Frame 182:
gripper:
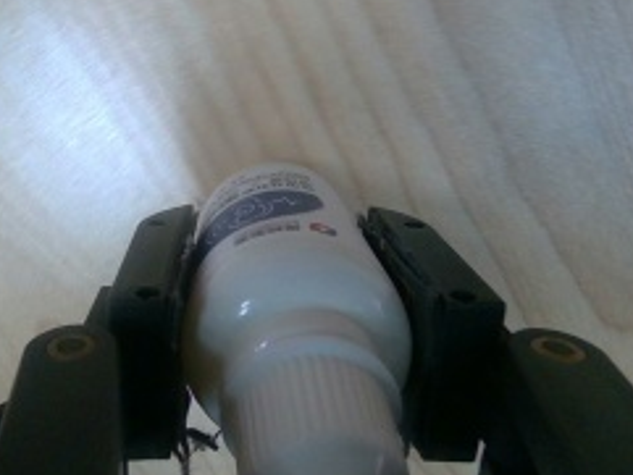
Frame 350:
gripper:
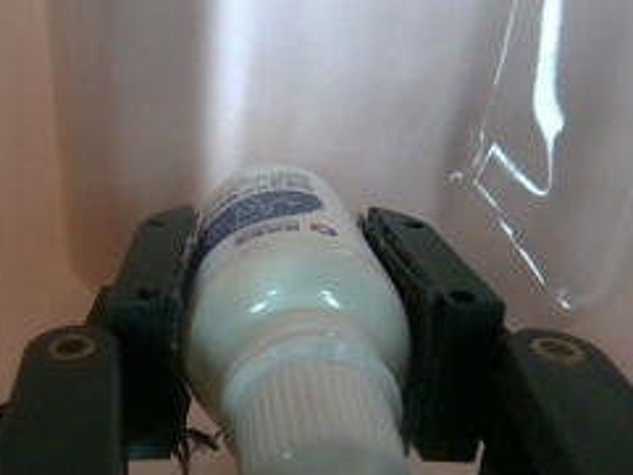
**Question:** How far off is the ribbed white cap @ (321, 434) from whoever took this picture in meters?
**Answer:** About 0.060 metres

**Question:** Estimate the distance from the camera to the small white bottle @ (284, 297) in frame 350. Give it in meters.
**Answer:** About 0.075 metres

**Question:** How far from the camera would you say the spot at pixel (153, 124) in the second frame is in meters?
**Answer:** About 0.130 metres

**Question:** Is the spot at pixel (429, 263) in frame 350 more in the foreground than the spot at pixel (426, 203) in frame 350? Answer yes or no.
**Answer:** Yes

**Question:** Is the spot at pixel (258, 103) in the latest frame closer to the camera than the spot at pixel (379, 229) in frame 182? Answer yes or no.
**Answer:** No

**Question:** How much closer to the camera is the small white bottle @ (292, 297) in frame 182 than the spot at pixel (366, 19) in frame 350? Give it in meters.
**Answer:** 0.050 metres

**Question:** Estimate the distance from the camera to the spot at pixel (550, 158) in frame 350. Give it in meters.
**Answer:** About 0.142 metres

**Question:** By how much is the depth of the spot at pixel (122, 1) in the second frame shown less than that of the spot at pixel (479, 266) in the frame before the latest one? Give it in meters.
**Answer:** 0.021 metres

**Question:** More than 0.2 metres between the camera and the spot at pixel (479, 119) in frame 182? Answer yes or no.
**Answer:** No

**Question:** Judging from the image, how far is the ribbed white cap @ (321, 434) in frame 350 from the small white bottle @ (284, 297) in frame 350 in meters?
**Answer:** About 0.021 metres

